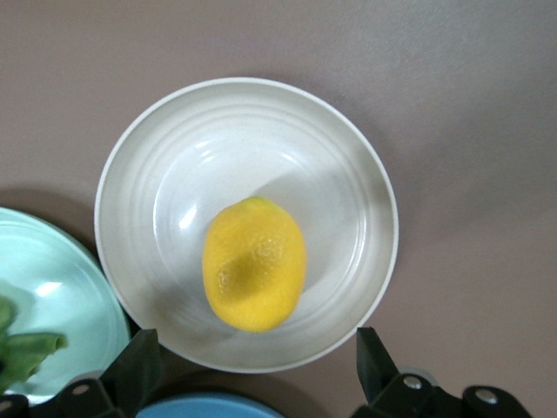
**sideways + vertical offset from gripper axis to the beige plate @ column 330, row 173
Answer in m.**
Right by 0.044 meters and up by 0.077 meters.

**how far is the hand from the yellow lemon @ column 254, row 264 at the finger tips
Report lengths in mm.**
34 millimeters.

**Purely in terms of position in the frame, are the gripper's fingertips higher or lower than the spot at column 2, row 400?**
Higher.

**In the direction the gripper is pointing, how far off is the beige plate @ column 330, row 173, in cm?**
6.4 centimeters.

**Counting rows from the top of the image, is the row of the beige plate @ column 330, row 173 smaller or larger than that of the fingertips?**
Smaller.

